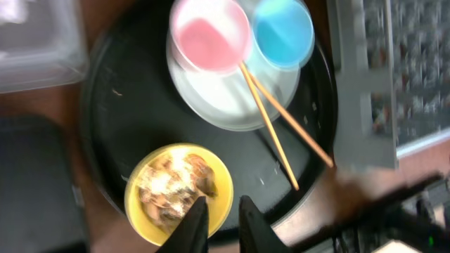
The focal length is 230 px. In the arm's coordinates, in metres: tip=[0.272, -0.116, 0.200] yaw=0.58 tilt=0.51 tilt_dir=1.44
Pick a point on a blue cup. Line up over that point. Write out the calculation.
Blue cup: at (283, 29)
Spot straight below the gripper: (167, 140)
Error right in the image ≈ 0.126 m
Error up in the image ≈ 0.136 m
Image right, in the arm's axes = (cos(yaw), sin(yaw)) = (cos(0.58), sin(0.58)) = (0.836, 0.548)
Image up, in the arm's axes = (-sin(yaw), cos(yaw)) = (-0.548, 0.836)
Move = error right × image right + error up × image up = 0.126 × (0.836, 0.548) + 0.136 × (-0.548, 0.836) = (0.031, 0.183) m
Goal = tip + move = (0.272, -0.116) + (0.031, 0.183) = (0.303, 0.067) m
Distance to move = √(0.031² + 0.183²) = 0.186 m
Lined up before the move (within 0.02 m)? 0.186 ≥ 0.02, so no
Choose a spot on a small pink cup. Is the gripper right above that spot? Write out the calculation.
Small pink cup: at (209, 25)
Spot straight below the gripper: (167, 140)
Error right in the image ≈ 0.037 m
Error up in the image ≈ 0.130 m
Image right, in the arm's axes = (cos(yaw), sin(yaw)) = (cos(0.58), sin(0.58)) = (0.836, 0.548)
Image up, in the arm's axes = (-sin(yaw), cos(yaw)) = (-0.548, 0.836)
Move = error right × image right + error up × image up = 0.037 × (0.836, 0.548) + 0.130 × (-0.548, 0.836) = (-0.040, 0.129) m
Goal = tip + move = (0.272, -0.116) + (-0.040, 0.129) = (0.232, 0.013) m
Distance to move = √((-0.040)² + 0.129²) = 0.135 m
Lined up (within 0.02 m)? 0.135 ≥ 0.02, so no
